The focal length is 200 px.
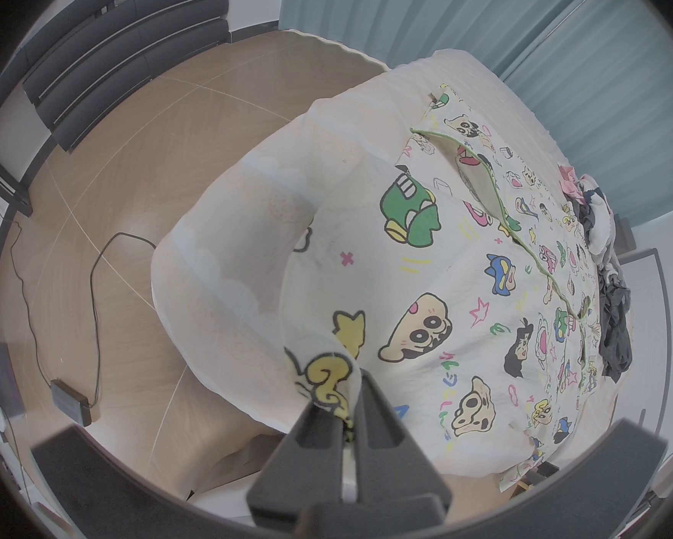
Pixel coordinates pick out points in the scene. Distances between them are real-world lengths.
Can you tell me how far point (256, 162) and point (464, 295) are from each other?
184 millimetres

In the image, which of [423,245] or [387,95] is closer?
[423,245]

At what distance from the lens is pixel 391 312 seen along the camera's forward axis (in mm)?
109

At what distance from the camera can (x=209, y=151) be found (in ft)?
1.849

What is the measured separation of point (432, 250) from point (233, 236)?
0.411 feet

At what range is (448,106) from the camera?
20.1cm

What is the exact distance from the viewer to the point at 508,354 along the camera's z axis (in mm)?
121

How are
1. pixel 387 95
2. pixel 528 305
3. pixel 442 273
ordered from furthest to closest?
pixel 387 95 → pixel 528 305 → pixel 442 273

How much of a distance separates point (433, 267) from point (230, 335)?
0.129 m

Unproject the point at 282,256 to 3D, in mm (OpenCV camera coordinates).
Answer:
(-30, -7, 112)

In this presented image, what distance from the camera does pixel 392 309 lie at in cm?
10.9

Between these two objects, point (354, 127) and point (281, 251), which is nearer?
point (281, 251)

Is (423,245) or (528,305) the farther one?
(528,305)

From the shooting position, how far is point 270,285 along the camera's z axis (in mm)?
107

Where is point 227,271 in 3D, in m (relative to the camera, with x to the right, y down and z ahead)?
(-0.062, 0.001, 0.106)

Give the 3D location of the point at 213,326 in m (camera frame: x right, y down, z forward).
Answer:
(-0.070, 0.032, 0.102)

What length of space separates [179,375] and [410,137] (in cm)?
69.1

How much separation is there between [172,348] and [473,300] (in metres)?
0.652

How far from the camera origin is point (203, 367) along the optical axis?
0.114 meters

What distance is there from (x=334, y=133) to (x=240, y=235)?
120 mm

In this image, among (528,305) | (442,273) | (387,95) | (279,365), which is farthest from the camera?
(387,95)

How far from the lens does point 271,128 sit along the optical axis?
25.19 inches

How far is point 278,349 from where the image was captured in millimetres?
102
